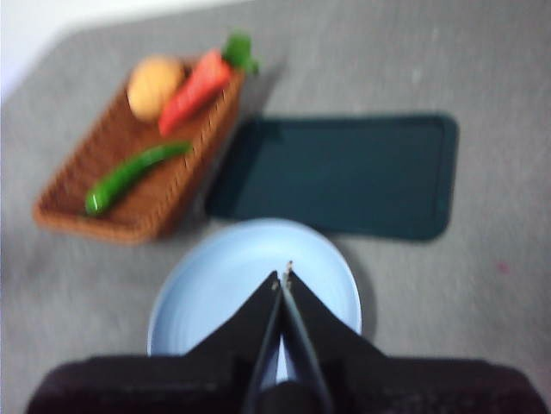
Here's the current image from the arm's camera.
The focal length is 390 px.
Is there a blue plate in view? Return a boolean.
=> True
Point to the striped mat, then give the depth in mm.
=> I can't find the striped mat in this picture.
